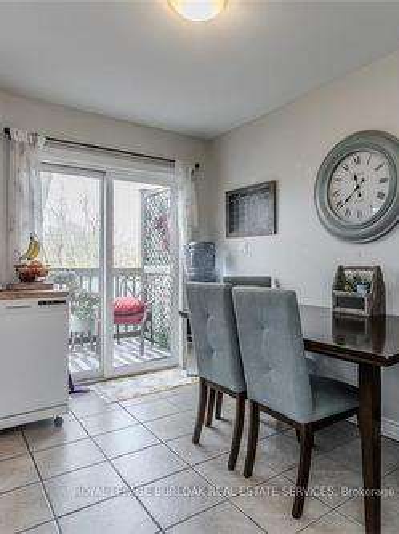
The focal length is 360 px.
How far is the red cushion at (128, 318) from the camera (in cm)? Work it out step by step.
Edge pixels: (113, 320), (143, 317)
Physical size: about 30.9 cm
Apparent size = sqrt((143 - 113)^2 + (320 - 317)^2) = 30 px
Distance from the camera = focal length * physical size / apparent size = 360 * 30.9 / 30 = 370.8 cm
